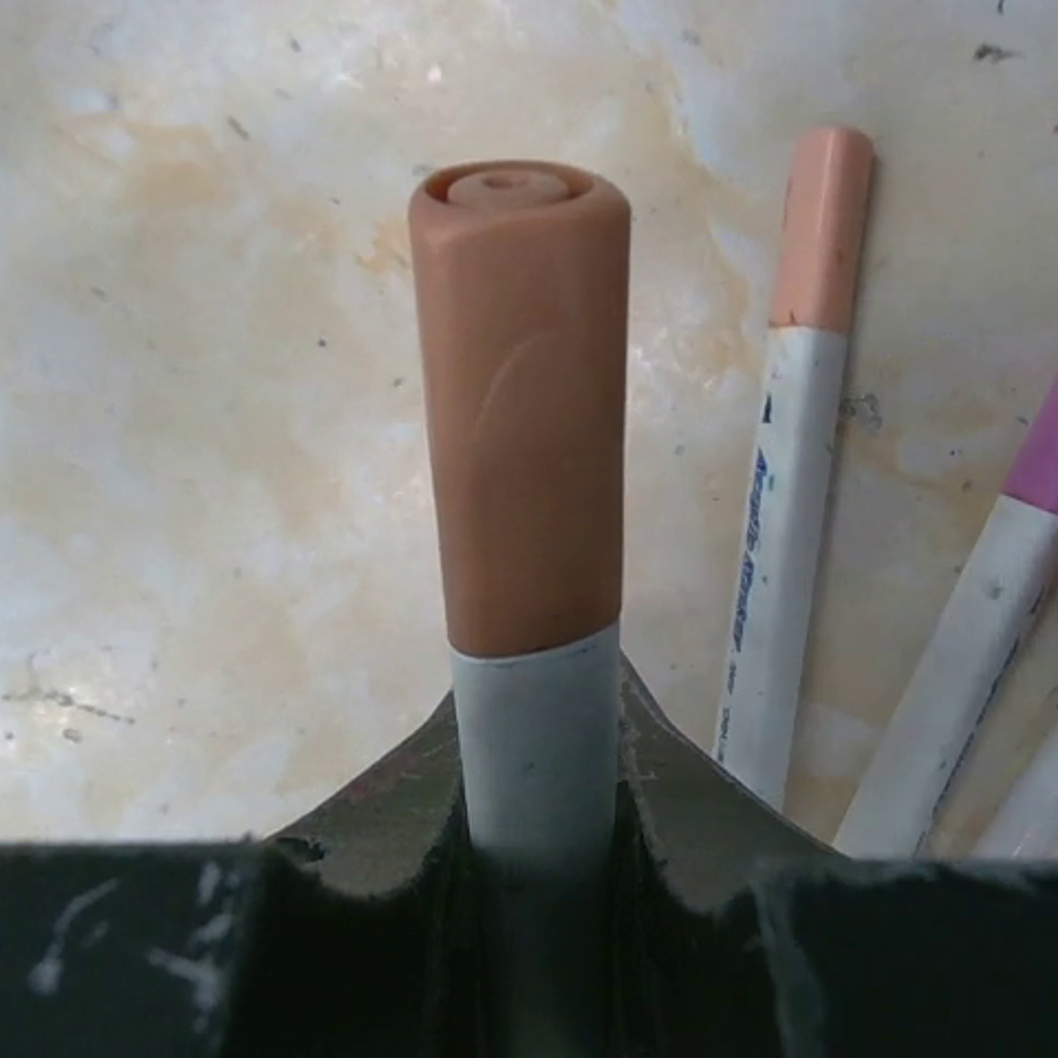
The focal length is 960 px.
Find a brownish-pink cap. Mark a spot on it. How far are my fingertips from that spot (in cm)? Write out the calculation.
Where the fingertips would meet: pixel (554, 667), depth ≈ 14.9 cm
Brownish-pink cap: pixel (829, 181), depth ≈ 14.5 cm
Forward = object depth - fingertip depth = 14.5 - 14.9 = -0.4 cm
Right of the fingertips ≈ 4.2 cm
Down from the fingertips ≈ -7.4 cm
Straight-line distance = sqrt(forward^2 + right^2 + down^2) = sqrt((-0.4)^2 + 4.2^2 + (-7.4)^2) = 8.5 cm
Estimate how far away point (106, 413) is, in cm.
18.7
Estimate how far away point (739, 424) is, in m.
0.162
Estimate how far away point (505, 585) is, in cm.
7.7
